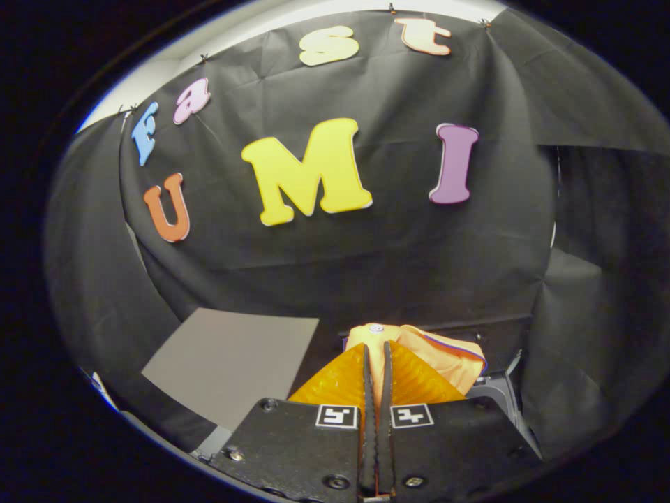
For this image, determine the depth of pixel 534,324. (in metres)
About 0.520 m from the camera.
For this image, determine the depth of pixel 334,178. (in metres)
About 0.614 m from the camera.
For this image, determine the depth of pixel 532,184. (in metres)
About 0.428 m from the camera.
